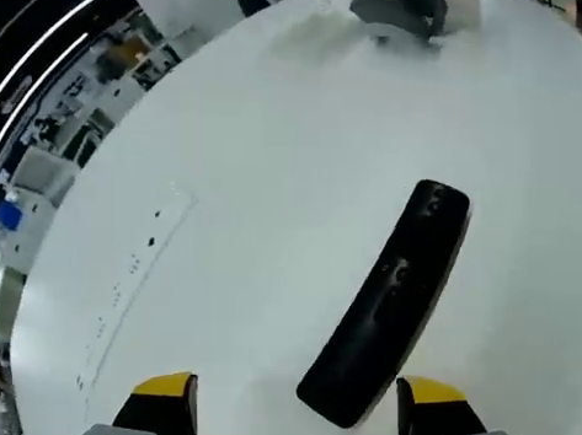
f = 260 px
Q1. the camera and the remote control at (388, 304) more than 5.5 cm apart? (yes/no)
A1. Yes.

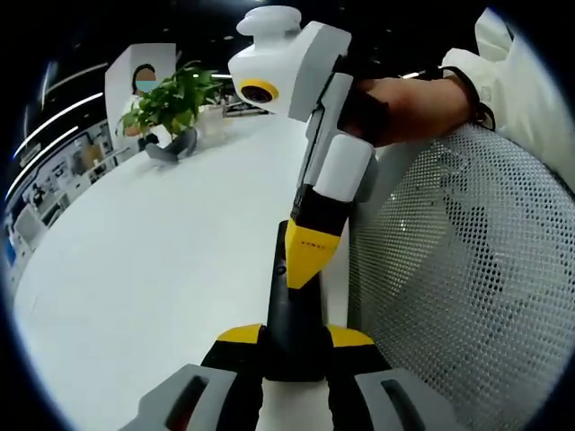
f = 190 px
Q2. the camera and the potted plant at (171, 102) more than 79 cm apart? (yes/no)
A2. No.

